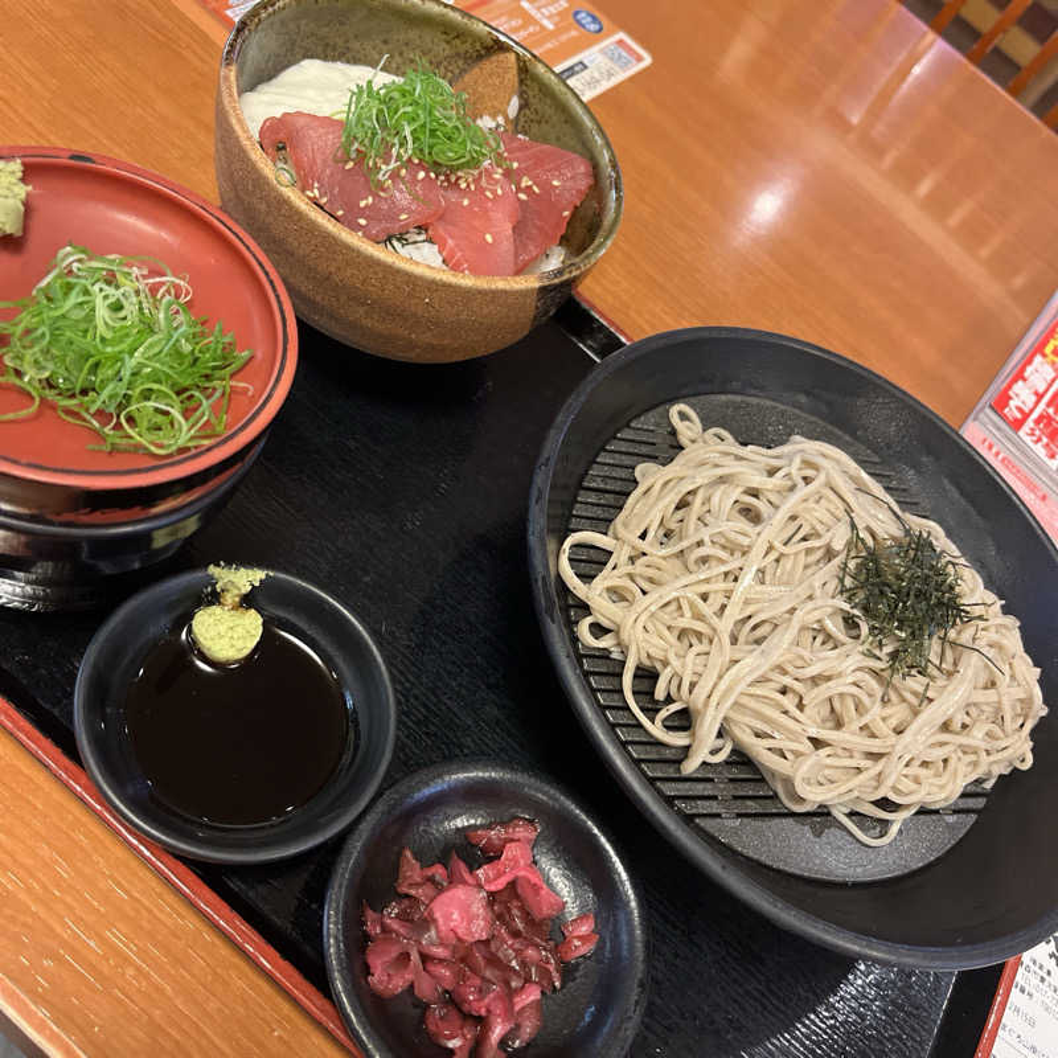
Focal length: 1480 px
The black dipping sauce dish at (x=236, y=721) is roughly 9.5cm across.
In camera coordinates, the black dipping sauce dish at (x=236, y=721) has a depth of 44.3cm.
The real-world length of the tuna sashimi slice at (x=351, y=179) comes to approximately 6.3cm.
